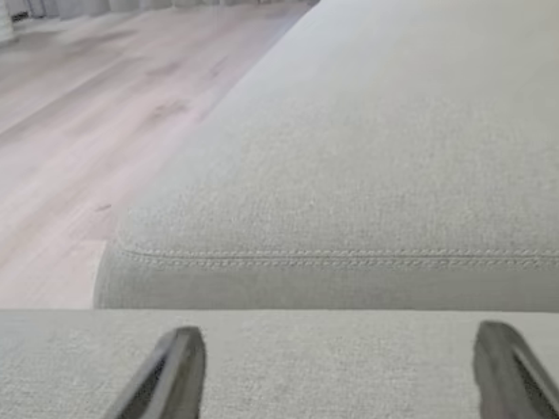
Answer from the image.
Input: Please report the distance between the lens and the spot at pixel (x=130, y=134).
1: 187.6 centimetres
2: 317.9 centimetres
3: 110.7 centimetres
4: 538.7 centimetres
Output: 1
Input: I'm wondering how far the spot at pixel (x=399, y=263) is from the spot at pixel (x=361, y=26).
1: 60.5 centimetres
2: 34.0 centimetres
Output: 1
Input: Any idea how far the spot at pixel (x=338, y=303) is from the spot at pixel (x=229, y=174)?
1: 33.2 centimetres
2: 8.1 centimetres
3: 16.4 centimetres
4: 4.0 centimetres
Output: 3
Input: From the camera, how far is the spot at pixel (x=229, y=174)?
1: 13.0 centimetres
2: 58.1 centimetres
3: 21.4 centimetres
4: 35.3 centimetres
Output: 2
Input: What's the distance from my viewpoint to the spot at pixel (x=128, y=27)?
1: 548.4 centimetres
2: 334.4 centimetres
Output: 2
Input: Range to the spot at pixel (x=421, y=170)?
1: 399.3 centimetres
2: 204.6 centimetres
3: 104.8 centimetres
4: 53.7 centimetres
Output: 4
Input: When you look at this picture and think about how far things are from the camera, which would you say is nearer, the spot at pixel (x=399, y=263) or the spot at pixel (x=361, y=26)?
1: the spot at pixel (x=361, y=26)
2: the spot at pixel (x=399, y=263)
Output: 2
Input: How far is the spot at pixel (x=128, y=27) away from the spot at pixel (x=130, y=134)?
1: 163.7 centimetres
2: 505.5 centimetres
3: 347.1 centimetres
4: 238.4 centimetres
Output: 1
